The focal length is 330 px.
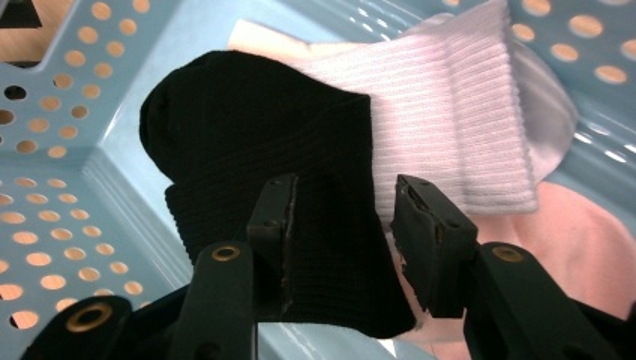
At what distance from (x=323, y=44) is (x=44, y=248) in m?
0.17

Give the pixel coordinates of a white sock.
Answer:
[456,113]

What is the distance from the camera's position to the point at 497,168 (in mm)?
106

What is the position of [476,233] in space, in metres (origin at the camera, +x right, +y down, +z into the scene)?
(0.034, 0.011, 0.069)

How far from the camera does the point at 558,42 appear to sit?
106 millimetres

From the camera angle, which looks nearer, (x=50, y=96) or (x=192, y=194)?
(x=192, y=194)

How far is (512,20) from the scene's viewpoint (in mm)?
110

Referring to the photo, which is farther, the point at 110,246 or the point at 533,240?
the point at 110,246

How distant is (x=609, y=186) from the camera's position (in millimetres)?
117

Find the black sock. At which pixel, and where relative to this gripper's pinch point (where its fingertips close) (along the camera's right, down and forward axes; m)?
(255, 135), offset (-0.035, -0.025, 0.024)

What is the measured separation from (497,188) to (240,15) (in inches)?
6.36

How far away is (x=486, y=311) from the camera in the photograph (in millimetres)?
63

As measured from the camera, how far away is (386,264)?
11.6 cm

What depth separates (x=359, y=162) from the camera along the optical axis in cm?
12.2

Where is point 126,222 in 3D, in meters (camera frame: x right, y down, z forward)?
(-0.118, 0.027, 0.201)

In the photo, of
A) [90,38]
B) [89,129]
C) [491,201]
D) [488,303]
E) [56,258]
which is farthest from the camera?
[89,129]

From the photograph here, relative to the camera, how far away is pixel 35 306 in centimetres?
13.2

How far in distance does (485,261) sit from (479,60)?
7.3cm

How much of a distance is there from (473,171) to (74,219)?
0.675 feet
